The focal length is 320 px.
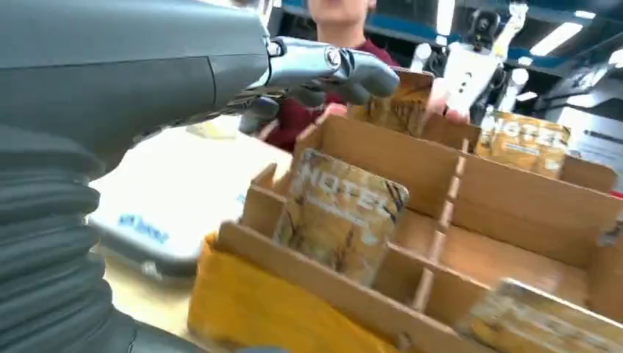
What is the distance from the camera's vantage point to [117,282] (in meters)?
0.179
